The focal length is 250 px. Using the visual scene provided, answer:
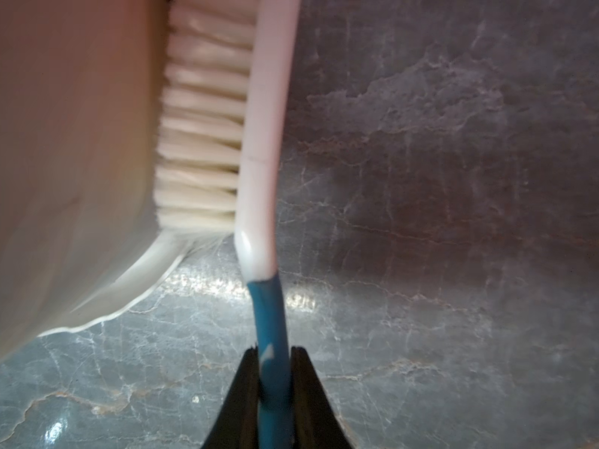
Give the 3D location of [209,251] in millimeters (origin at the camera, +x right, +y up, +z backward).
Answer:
(-52, -15, -140)

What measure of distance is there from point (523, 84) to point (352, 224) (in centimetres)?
10.5

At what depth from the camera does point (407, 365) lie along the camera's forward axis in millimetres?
160

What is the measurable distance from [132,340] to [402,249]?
16.9 centimetres

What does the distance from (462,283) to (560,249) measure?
0.053 meters

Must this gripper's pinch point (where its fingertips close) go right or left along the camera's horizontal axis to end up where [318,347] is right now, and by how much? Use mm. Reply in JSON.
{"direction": "right", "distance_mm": 20}

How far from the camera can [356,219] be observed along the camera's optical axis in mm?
143

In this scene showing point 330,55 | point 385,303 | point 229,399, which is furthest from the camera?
point 385,303

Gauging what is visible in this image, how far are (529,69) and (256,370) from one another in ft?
0.586

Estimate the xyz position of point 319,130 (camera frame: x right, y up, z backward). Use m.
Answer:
(0.010, 0.046, -0.134)

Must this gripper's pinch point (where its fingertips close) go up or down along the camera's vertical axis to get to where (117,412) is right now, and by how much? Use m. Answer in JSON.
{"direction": "down", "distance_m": 0.066}

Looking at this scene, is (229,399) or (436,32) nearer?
(229,399)

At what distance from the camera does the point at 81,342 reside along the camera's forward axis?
0.475ft

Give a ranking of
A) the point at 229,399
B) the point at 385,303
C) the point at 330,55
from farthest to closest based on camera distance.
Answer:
the point at 385,303 → the point at 330,55 → the point at 229,399

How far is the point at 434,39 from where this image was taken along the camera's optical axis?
131 mm

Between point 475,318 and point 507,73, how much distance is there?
4.81 inches

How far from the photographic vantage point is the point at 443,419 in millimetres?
167

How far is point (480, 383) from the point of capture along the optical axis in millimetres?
165

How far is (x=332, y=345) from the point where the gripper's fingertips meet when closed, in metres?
0.069

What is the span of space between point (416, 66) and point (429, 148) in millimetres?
39

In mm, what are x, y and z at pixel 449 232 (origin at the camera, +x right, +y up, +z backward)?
(81, -4, -148)

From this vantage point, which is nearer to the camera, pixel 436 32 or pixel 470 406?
pixel 436 32

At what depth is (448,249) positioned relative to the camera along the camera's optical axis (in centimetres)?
14.9

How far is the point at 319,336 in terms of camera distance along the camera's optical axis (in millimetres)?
153

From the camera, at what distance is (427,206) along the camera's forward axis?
14.4 cm

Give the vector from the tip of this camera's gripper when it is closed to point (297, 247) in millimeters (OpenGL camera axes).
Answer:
(8, 37, -48)
